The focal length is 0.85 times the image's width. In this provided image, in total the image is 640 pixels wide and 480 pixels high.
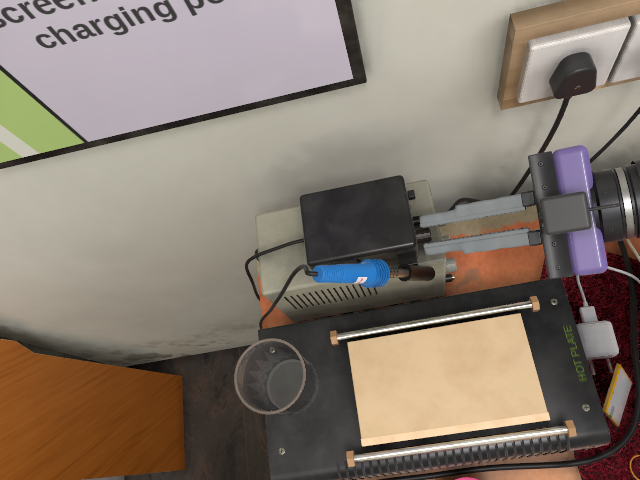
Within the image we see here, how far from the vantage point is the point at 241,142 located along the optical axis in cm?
59.6

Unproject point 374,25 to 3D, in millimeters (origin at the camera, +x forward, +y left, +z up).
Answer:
(460, -46, 181)

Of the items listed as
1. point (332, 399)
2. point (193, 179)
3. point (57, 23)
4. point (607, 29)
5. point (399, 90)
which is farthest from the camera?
point (193, 179)

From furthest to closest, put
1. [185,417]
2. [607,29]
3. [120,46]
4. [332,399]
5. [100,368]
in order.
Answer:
1. [185,417]
2. [100,368]
3. [332,399]
4. [607,29]
5. [120,46]

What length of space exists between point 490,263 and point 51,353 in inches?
41.96

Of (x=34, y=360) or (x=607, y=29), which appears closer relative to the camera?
(x=607, y=29)

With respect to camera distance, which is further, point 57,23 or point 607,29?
point 607,29

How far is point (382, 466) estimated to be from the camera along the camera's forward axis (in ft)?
1.88

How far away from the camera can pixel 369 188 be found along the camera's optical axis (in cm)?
55.1

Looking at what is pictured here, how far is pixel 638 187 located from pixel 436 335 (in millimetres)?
241

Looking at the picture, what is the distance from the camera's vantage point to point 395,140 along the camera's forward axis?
2.072 ft

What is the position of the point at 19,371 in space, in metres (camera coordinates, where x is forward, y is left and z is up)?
(1.047, 0.577, -0.253)

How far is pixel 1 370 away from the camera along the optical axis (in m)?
1.01

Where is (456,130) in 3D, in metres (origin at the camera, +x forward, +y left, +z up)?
(0.628, -0.157, 0.126)

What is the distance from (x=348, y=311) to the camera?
697 millimetres

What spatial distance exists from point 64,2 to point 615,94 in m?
0.55

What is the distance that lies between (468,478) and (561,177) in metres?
0.33

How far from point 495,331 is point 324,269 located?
0.785 feet

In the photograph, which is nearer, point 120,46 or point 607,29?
point 120,46

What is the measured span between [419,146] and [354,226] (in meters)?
0.17

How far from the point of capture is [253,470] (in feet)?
4.59

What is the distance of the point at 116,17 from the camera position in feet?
1.32

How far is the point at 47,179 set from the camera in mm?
615
